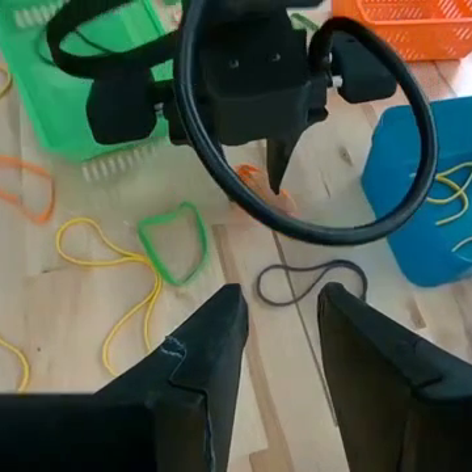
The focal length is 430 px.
how much further does the gripper need to advance to be level with the orange basket near (434, 30)
1. 239 mm 2. 170 mm 3. 335 mm 4. 470 mm
3
The green basket near (53, 91) — how much sideways and how much up or down to line up?
1. 171 mm to the right, 42 mm up 2. 171 mm to the right, 42 mm down 3. 171 mm to the left, 42 mm up 4. 171 mm to the left, 42 mm down
3
is the orange basket near (434, 30) left of the jaws
1. Yes 2. No
2
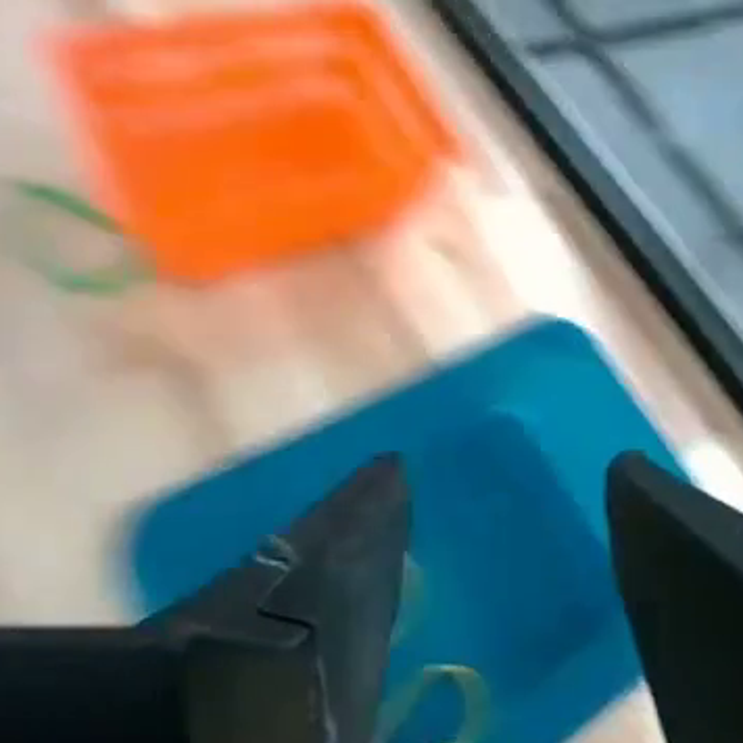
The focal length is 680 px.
how much further does the gripper need to advance to be level with the blue basket near (510, 426)
1. 280 mm 2. 192 mm
2
The orange basket near (264, 134) — how much sideways and how much up or down to line up?
1. 112 mm to the left, 46 mm up 2. 112 mm to the right, 46 mm down 3. 112 mm to the left, 46 mm down 4. 112 mm to the right, 46 mm up
1
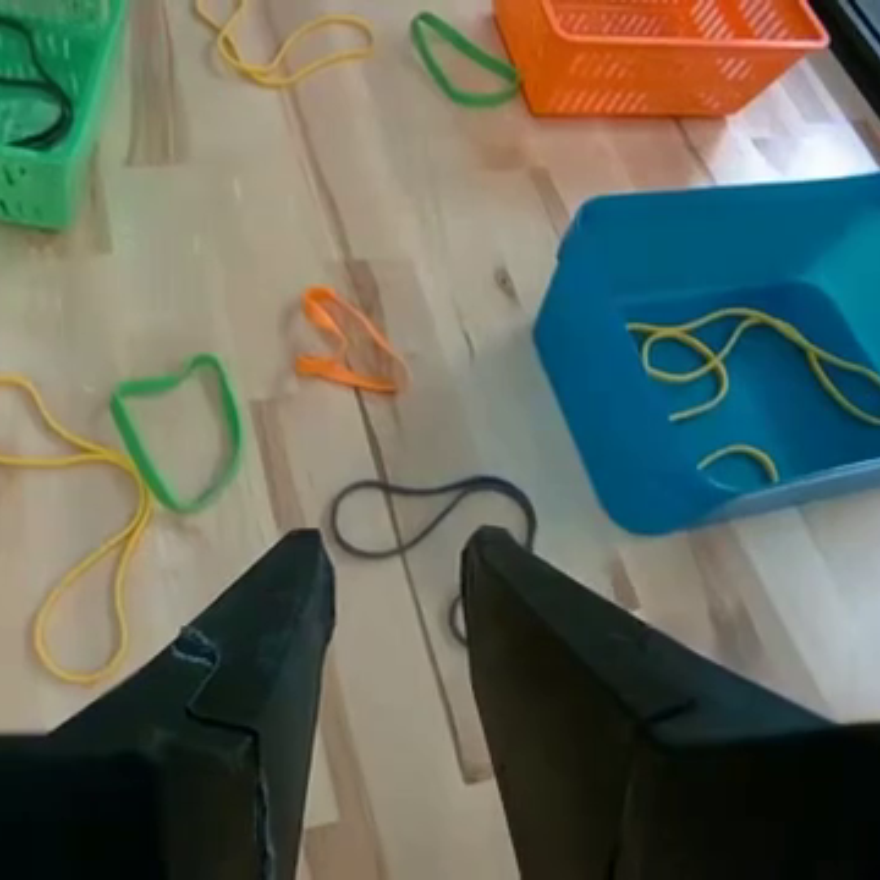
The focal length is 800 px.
how much further does the gripper need to advance to be level with the orange basket near (619, 57)
1. 326 mm 2. 154 mm
1
The blue basket near (854, 255) — how much sideways and how much up or down to line up?
1. 237 mm to the right, 3 mm up 2. 237 mm to the left, 3 mm up
1
